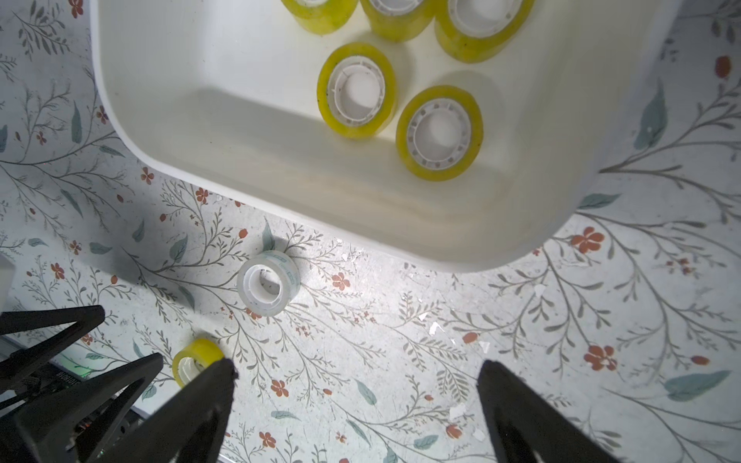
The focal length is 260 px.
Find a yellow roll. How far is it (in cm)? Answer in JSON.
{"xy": [472, 39], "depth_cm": 13.6}
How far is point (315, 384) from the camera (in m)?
0.233
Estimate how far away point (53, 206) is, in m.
0.265
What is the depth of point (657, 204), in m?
0.147
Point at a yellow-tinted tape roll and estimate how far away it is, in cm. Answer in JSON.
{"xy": [446, 100], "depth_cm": 14.5}
